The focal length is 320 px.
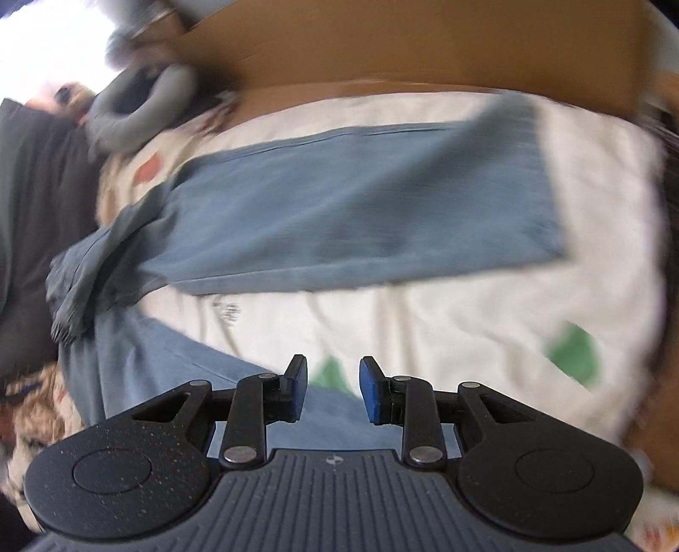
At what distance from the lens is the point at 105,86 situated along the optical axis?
0.526 metres

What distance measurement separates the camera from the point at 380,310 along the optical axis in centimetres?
28.2

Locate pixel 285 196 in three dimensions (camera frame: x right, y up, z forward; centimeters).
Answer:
(-6.6, 9.9, 38.1)

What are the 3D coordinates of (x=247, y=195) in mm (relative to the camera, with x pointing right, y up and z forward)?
(-125, 110, 411)

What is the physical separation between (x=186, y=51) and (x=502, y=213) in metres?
0.724

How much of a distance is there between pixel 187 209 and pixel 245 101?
0.321 metres

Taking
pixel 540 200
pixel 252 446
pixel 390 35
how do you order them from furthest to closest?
1. pixel 390 35
2. pixel 540 200
3. pixel 252 446

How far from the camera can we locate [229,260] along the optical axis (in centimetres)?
35.5

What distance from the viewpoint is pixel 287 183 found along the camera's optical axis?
389 millimetres

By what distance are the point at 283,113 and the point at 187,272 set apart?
300 millimetres

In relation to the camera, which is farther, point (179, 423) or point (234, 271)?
point (234, 271)

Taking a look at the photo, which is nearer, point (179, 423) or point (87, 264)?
point (179, 423)

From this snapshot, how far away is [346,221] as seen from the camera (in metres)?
0.298

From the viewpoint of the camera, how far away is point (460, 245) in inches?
10.52

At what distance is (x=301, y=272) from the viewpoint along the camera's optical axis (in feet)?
1.039

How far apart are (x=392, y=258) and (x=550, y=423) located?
23.2 centimetres

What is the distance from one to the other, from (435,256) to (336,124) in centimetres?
25.1

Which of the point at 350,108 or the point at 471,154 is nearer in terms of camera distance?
the point at 471,154

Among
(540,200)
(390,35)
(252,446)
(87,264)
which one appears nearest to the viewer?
(252,446)

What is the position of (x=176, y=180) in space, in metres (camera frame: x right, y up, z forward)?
(-0.279, 0.167, 0.478)

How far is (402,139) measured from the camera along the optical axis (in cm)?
34.8

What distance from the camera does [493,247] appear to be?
0.835 ft

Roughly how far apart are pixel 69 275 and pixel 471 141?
641 mm
